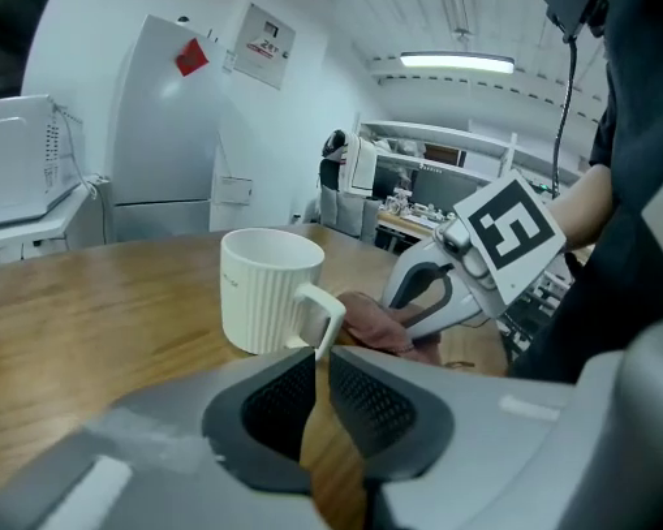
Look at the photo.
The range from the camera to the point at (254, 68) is 94.6 cm.
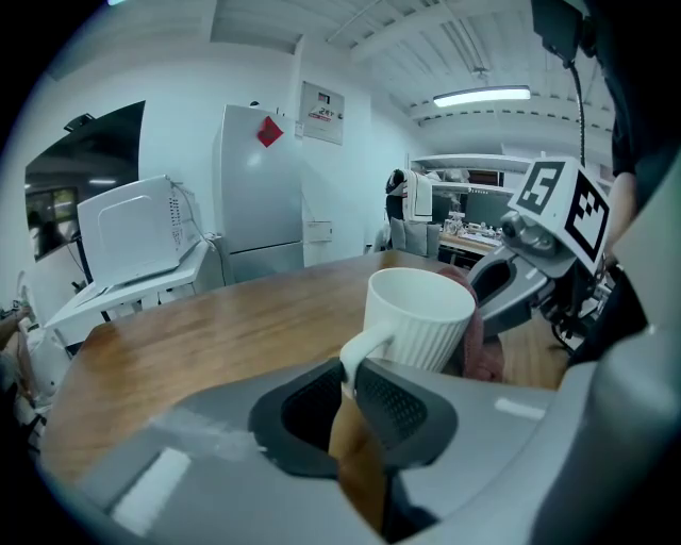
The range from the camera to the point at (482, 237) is 134.2 cm.
